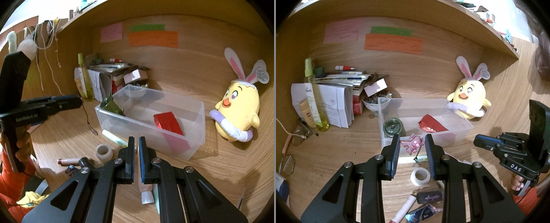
The distance between the lens and the thin tube located at x=146, y=190 is 15.5 centimeters.
Checking the surface at x=121, y=112 against the surface at x=55, y=59, the one with less depth is the surface at x=121, y=112.
Relative to the camera, the surface at x=192, y=105 sits at a depth of 28.2 centimeters.
From where the picture was taken, the surface at x=210, y=109 is about 33.5 centimeters away.
In camera coordinates, the surface at x=73, y=35 has a depth of 35.6 centimeters.
The z-distance from the camera to the surface at x=78, y=126 is 31.6 centimeters.
From where the picture was taken, the surface at x=64, y=124 is about 32.5 centimeters away.
The real-world distance between the thin tube located at x=146, y=190 and the surface at x=78, y=126 is approximately 28.0 centimeters.
